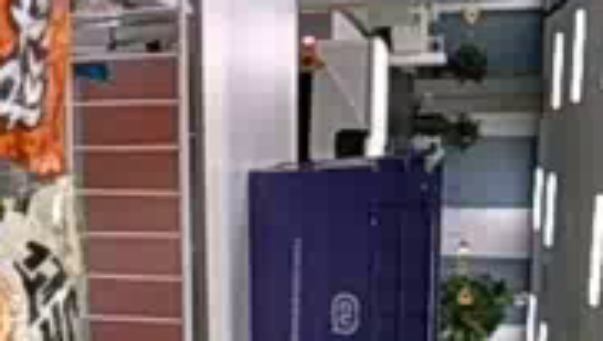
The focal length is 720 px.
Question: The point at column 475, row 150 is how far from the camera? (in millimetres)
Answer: The depth is 9684 mm.

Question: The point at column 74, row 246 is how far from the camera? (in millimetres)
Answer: The depth is 405 mm.

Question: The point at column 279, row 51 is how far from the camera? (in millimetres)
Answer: The depth is 1495 mm.

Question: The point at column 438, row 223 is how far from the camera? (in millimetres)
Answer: The depth is 1248 mm.

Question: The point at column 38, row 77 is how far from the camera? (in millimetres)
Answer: The depth is 353 mm.

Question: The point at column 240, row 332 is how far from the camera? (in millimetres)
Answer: The depth is 1262 mm.

